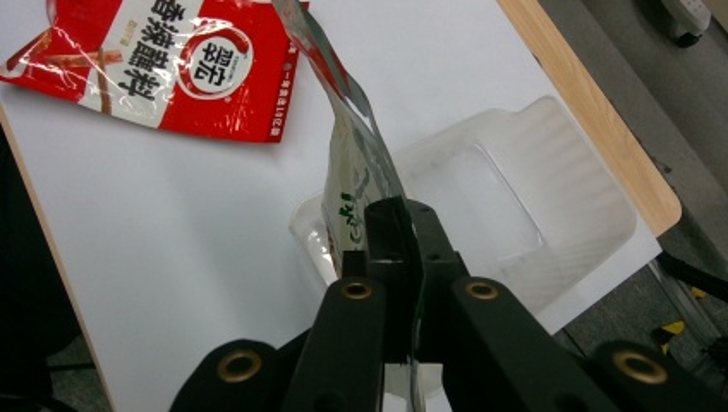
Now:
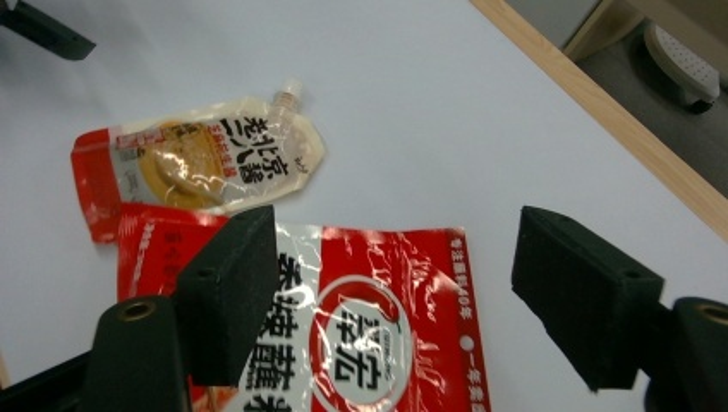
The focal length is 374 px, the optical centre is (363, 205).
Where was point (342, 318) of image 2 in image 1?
[208, 46]
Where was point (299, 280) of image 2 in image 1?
[181, 18]
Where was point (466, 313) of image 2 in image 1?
[292, 50]
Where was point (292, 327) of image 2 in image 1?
[170, 43]
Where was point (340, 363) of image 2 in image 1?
[200, 69]
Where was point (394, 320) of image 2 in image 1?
[243, 52]
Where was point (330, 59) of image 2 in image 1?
out of view
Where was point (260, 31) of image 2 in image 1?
out of view
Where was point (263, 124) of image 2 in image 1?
out of view
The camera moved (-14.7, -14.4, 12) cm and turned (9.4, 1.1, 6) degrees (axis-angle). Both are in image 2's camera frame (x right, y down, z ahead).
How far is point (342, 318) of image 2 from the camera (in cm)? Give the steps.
In image 1: (208, 46)
Lens distortion: small
With the camera's turn undone = (208, 46) rotated by (-9.4, -1.1, -6) degrees = (195, 130)
Shift in y = 130 - 318 = -188 px
Pixels from centre = 130 - 205 = -75 px
Depth = (focal length * move down - pixels from centre * move ahead) / shift = (374 * (-14.4) - (-75) * 12) / (-188) = (-5385.6 - (-900)) / (-188) = -4485.6 / (-188) = 23.9 cm
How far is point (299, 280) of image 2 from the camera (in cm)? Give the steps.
In image 1: (181, 18)
Lens distortion: small
With the camera's turn undone = (181, 18) rotated by (-9.4, -1.1, -6) degrees = (169, 107)
Shift in y = 107 - 280 = -173 px
Pixels from centre = 107 - 205 = -98 px
Depth = (focal length * move down - pixels from centre * move ahead) / shift = (374 * (-14.4) - (-98) * 12) / (-173) = (-5385.6 - (-1176)) / (-173) = -4209.6 / (-173) = 24.3 cm
